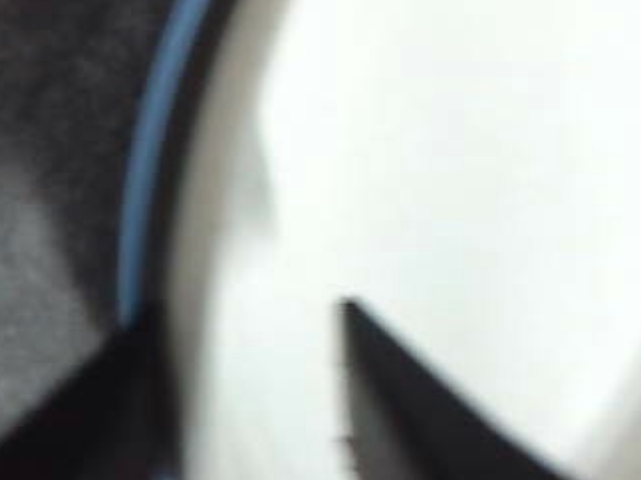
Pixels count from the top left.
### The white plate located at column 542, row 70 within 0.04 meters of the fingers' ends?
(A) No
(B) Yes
A

